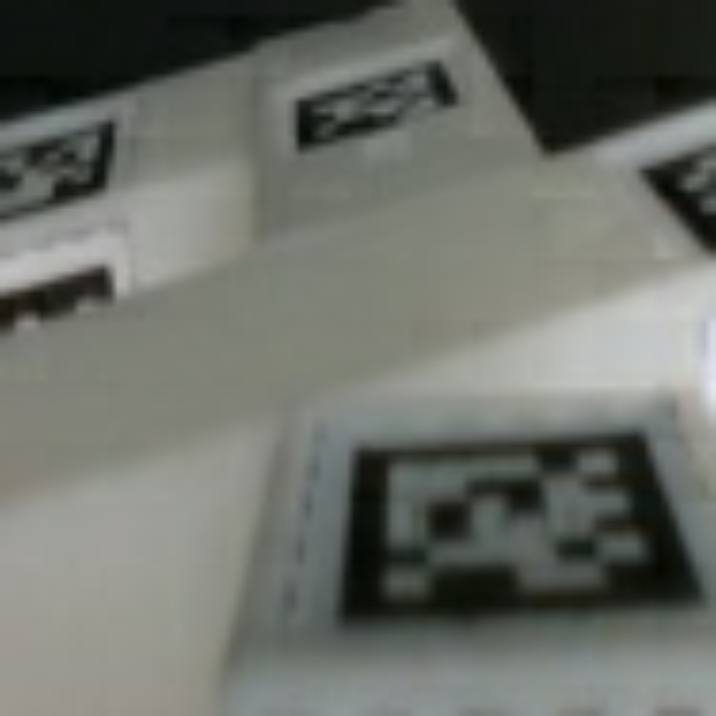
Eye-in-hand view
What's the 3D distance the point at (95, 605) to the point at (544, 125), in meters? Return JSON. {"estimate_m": 0.115}
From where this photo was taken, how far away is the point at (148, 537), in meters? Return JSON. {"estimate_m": 0.092}
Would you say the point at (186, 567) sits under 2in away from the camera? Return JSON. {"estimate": false}
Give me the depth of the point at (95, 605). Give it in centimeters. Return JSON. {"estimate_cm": 9.3}
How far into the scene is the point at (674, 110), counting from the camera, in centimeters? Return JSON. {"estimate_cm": 19.2}
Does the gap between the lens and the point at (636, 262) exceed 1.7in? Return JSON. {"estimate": true}
